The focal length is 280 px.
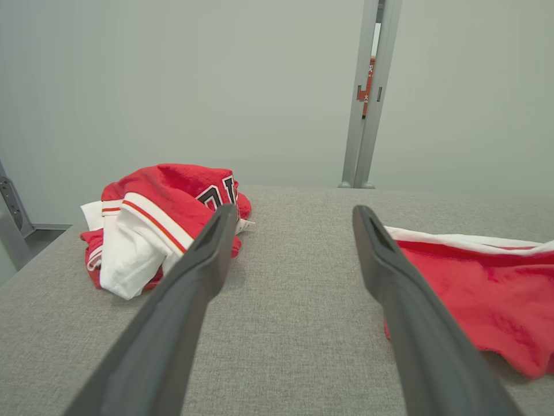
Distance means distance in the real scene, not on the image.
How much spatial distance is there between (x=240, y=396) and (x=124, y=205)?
0.634 feet

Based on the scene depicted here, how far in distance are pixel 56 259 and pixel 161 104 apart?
0.490 meters

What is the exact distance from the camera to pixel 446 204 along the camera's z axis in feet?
1.414

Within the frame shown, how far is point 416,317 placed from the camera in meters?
0.064

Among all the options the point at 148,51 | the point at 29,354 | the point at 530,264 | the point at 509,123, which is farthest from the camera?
the point at 509,123

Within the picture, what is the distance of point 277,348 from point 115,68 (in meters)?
0.729

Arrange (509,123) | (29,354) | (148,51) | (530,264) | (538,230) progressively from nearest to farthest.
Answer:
1. (29,354)
2. (530,264)
3. (538,230)
4. (148,51)
5. (509,123)

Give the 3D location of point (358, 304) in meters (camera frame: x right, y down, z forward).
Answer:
(0.075, 0.087, 0.258)

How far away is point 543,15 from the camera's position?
58.0cm

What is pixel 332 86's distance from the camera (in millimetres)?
675

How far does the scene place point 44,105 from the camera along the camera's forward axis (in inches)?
27.61

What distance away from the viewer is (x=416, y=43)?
0.622m

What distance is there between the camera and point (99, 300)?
0.874ft

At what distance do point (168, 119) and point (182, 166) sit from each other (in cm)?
51.6

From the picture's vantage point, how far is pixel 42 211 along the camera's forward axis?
85.5 cm

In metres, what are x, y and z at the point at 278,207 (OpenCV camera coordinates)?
(0.002, -0.001, 0.409)

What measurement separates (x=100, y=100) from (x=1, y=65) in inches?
9.57

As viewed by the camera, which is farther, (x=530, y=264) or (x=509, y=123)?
(x=509, y=123)

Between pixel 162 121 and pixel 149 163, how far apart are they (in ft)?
0.420

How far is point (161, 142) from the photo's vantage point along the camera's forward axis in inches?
29.49

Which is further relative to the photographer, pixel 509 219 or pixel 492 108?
pixel 492 108

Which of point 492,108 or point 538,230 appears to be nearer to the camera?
point 538,230

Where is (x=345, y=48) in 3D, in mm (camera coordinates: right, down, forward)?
(158, -369, 634)
